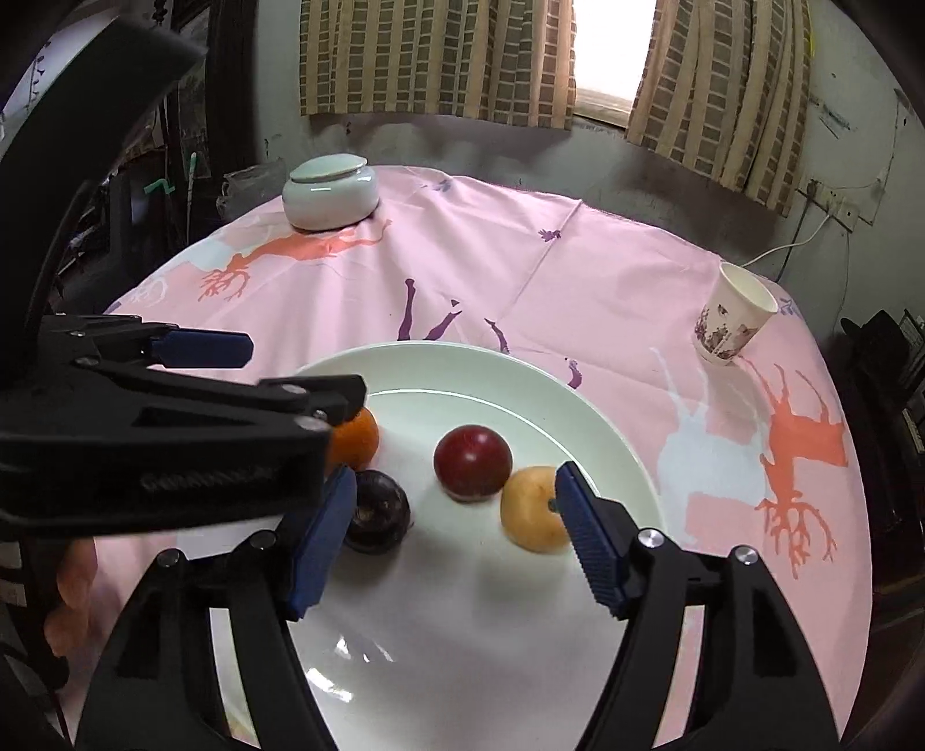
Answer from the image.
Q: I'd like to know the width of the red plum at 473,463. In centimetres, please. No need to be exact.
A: Around 4 cm
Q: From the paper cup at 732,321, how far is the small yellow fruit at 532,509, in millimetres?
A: Around 253 mm
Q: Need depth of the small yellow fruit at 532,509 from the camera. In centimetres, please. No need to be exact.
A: Around 16 cm
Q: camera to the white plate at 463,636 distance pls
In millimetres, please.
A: Around 139 mm
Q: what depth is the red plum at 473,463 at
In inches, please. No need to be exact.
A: Around 7 in
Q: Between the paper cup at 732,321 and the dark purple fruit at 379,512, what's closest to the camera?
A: The dark purple fruit
